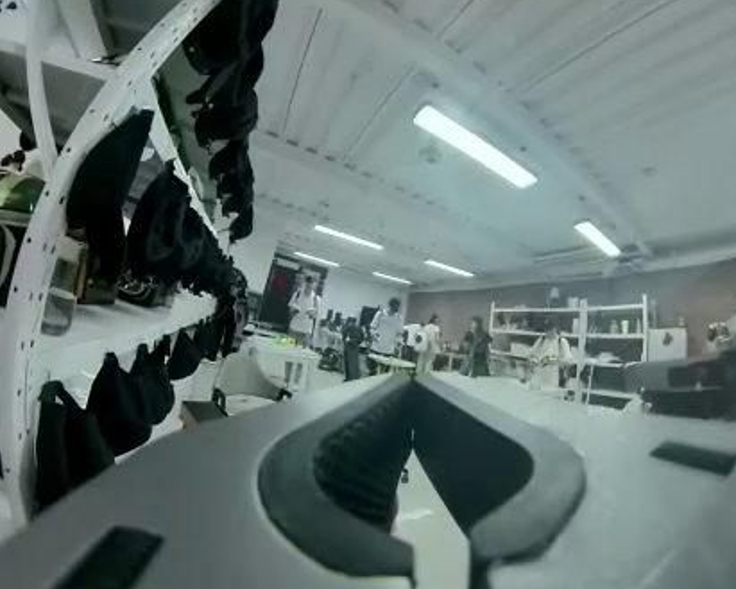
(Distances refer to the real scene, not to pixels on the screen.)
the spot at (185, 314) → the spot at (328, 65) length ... 189 cm
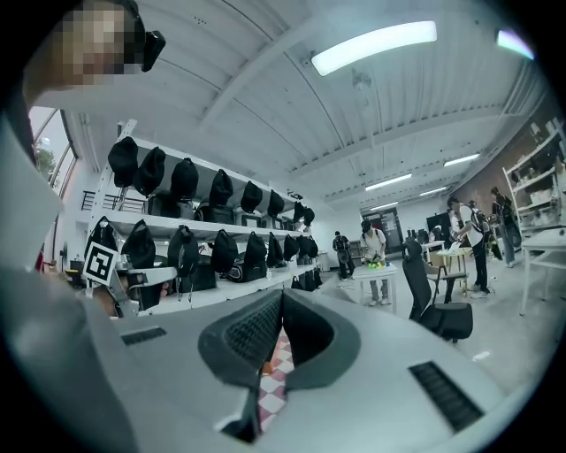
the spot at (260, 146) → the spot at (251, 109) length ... 67 cm
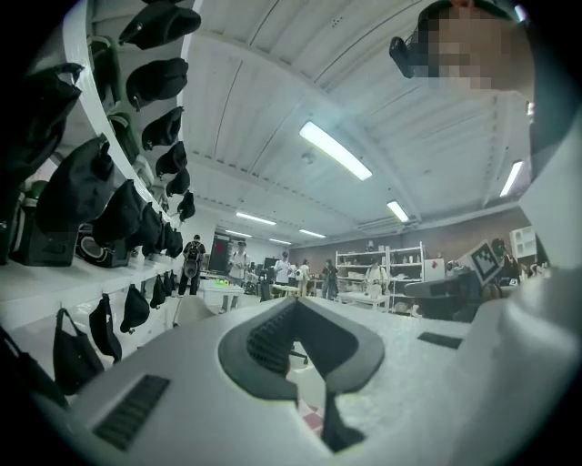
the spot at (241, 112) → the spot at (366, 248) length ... 493 cm
